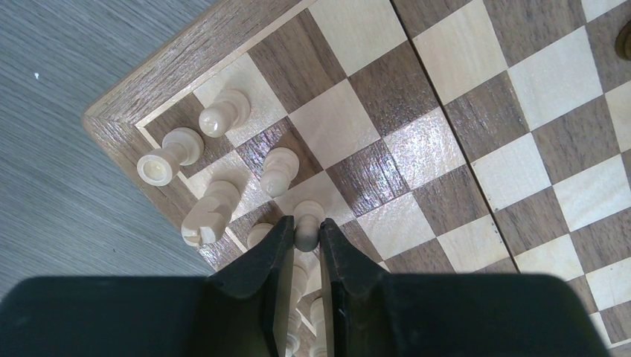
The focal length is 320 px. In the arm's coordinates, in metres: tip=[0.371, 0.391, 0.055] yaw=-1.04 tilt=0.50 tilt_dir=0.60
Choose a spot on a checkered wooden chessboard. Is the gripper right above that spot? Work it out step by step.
Checkered wooden chessboard: pixel (465, 178)
Where the gripper would land: (305, 221)
Gap right in the picture ≈ 0.075 m
Gap up in the picture ≈ 0.019 m
Picture right, in the arm's axes = (cos(yaw), sin(yaw)) = (cos(-1.04), sin(-1.04)) = (0.506, -0.862)
Picture up, in the arm's axes = (-sin(yaw), cos(yaw)) = (0.862, 0.506)
Move = gap right × picture right + gap up × picture up = 0.075 × (0.506, -0.862) + 0.019 × (0.862, 0.506) = (0.054, -0.055) m
Target = tip + move = (0.371, 0.391) + (0.054, -0.055) = (0.425, 0.336) m
Length of the move = √(0.054² + (-0.055)²) = 0.077 m
Lined up (within 0.02 m)? 0.077 ≥ 0.02, so no
